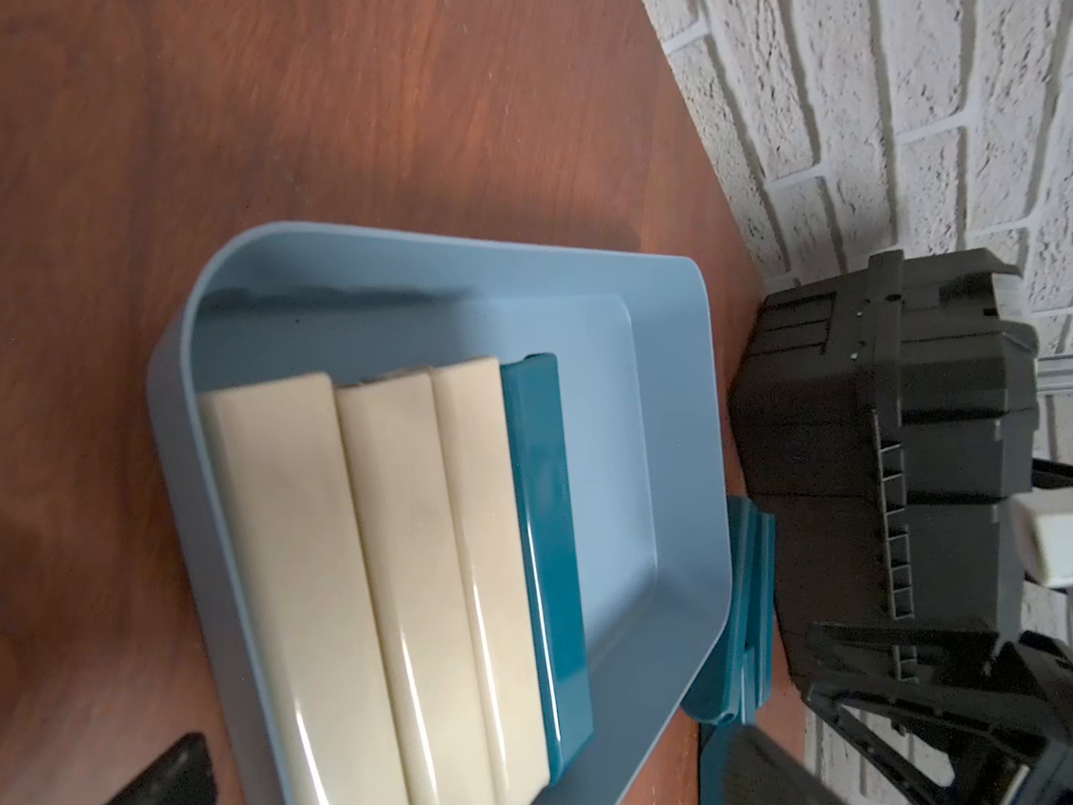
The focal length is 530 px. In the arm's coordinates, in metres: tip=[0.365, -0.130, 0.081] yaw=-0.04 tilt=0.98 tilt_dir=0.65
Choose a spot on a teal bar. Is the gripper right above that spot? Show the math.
Teal bar: pixel (545, 534)
Spot straight below the gripper: (366, 692)
Error right in the image ≈ 0.069 m
Error up in the image ≈ 0.029 m
Image right, in the arm's axes = (cos(yaw), sin(yaw)) = (cos(-0.04), sin(-0.04)) = (0.999, -0.040)
Image up, in the arm's axes = (-sin(yaw), cos(yaw)) = (0.040, 0.999)
Move = error right · image right + error up · image up = 0.069 · (0.999, -0.040) + 0.029 · (0.040, 0.999) = (0.070, 0.026) m
Goal = tip + move = (0.365, -0.130) + (0.070, 0.026) = (0.435, -0.104) m
Length of the move = √(0.070² + 0.026²) = 0.075 m
Lined up (within 0.02 m)? 0.075 ≥ 0.02, so no
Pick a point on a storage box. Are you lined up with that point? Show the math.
Storage box: pixel (644, 467)
Spot straight below the gripper: (366, 692)
Error right in the image ≈ 0.223 m
Error up in the image ≈ 0.054 m
Image right, in the arm's axes = (cos(yaw), sin(yaw)) = (cos(-0.04), sin(-0.04)) = (0.999, -0.040)
Image up, in the arm's axes = (-sin(yaw), cos(yaw)) = (0.040, 0.999)
Move = error right · image right + error up · image up = 0.223 · (0.999, -0.040) + 0.054 · (0.040, 0.999) = (0.225, 0.045) m
Goal = tip + move = (0.365, -0.130) + (0.225, 0.045) = (0.590, -0.085) m
Length of the move = √(0.225² + 0.045²) = 0.229 m
Lined up (within 0.02 m)? 0.229 ≥ 0.02, so no
